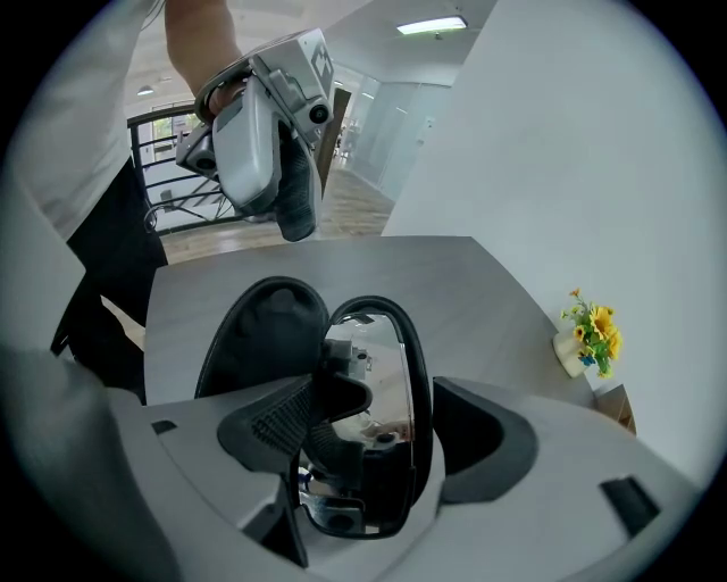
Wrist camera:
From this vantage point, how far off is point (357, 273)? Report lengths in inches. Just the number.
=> 9.1
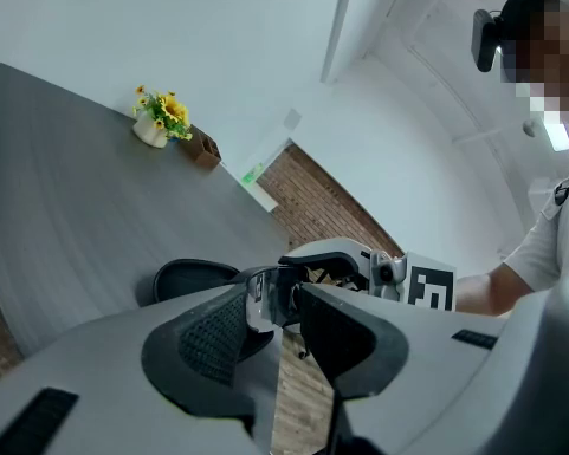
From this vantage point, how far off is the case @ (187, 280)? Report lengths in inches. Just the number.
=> 8.1
